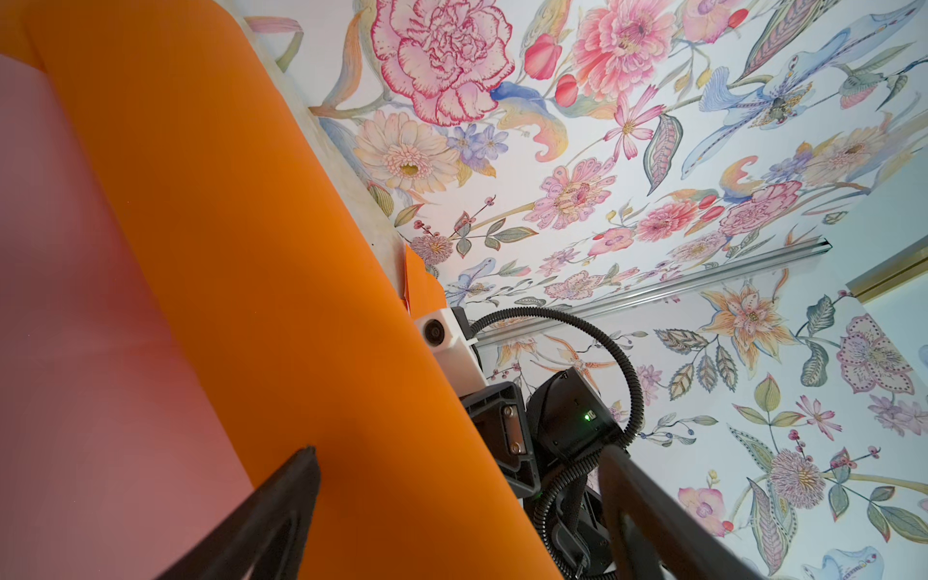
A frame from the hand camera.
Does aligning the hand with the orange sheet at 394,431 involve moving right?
no
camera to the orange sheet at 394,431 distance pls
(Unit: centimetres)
10.4
